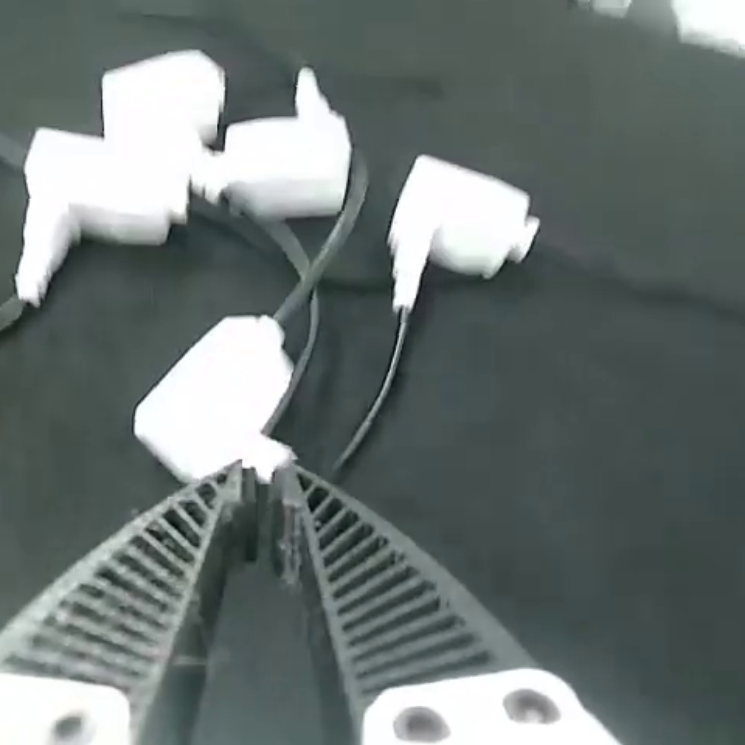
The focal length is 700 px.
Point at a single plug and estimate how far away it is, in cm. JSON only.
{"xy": [460, 222], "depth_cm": 27.1}
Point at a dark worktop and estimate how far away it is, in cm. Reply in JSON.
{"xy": [627, 467], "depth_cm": 25.1}
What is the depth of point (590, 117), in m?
0.334
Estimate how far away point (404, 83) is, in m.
0.328
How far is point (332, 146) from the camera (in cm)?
27.5
